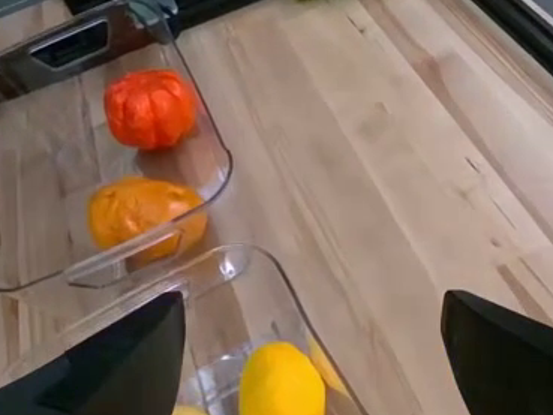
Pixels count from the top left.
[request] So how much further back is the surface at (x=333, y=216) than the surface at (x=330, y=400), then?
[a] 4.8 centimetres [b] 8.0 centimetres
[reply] b
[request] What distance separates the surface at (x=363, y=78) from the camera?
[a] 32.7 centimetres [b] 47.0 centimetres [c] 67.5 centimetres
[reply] b
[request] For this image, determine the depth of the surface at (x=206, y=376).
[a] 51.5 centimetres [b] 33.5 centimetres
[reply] b
